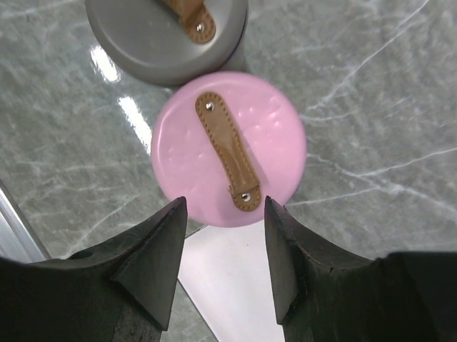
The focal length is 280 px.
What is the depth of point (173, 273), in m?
0.120
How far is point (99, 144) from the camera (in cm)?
35.3
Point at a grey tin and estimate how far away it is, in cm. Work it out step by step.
Position in the image: (140, 33)
Edges: (99, 42), (241, 42)
Size in the image = 241 - 99 = 142 px
Real size ≈ 9.5 cm
Distance = focal length * real size / size in the image = 280 * 9.5 / 142 = 18.7 cm
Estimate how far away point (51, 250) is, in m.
0.369
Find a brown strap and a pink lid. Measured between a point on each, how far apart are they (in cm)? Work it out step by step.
Brown strap: pixel (215, 115), depth ≈ 18.1 cm
Pink lid: pixel (188, 167), depth ≈ 18.7 cm
Difference in the image plane ≈ 3.8 cm
Depth difference = 18.7 - 18.1 = 0.6 cm
Straight-line distance = sqrt(difference in the image plane^2 + depth difference^2) = sqrt(3.8^2 + 0.6^2) = 3.8 cm
